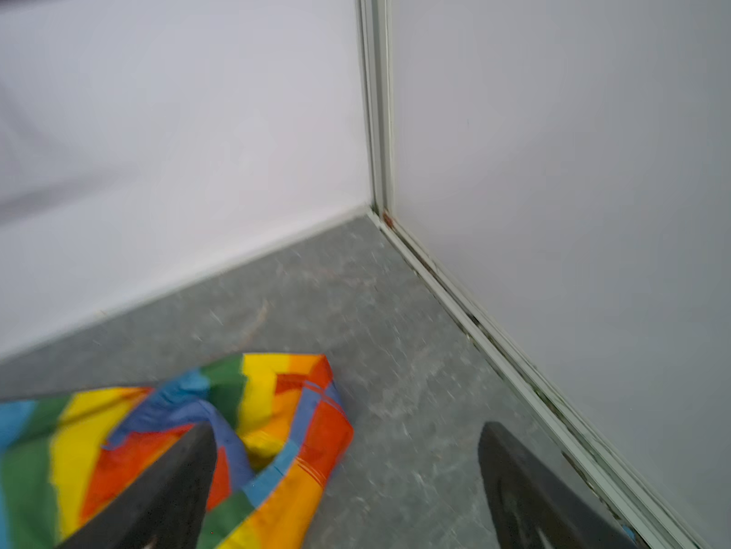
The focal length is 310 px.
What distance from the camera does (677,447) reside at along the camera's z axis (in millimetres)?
280

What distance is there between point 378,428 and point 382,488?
4.9 cm

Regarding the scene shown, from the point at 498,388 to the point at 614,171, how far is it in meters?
0.222

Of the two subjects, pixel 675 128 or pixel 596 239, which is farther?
pixel 596 239

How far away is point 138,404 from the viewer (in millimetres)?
331

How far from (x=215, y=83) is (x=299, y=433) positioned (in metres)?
0.389

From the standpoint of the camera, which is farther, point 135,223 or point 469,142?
point 135,223

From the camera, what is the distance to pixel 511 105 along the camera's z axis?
303mm

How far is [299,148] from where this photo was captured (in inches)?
17.84

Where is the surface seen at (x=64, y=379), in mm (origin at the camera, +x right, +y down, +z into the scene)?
(-416, 136, 399)

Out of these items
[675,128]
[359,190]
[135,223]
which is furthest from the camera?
[359,190]

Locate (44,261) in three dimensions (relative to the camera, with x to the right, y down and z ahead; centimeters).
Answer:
(-45.8, -1.8, 40.4)

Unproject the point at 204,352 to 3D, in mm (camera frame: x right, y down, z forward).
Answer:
(-220, 99, 406)

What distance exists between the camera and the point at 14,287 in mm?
408

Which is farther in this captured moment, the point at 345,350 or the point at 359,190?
the point at 359,190

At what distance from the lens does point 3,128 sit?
306mm

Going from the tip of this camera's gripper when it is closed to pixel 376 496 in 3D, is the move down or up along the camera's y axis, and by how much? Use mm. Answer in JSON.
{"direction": "down", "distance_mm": 145}

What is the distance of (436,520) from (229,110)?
0.480 meters

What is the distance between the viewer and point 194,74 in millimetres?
349

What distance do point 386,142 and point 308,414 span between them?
39.4cm

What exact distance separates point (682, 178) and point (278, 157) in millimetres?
425

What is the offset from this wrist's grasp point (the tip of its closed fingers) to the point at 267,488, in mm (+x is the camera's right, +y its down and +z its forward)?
(-78, 125, 170)

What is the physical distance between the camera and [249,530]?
9.48 inches

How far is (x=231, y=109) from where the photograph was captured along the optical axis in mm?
385

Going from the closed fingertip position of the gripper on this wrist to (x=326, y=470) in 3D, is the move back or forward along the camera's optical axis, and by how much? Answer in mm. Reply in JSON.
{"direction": "forward", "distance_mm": 174}

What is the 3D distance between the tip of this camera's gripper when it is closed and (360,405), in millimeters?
265

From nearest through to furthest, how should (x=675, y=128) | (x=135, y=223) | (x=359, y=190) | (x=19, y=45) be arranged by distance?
1. (x=675, y=128)
2. (x=19, y=45)
3. (x=135, y=223)
4. (x=359, y=190)
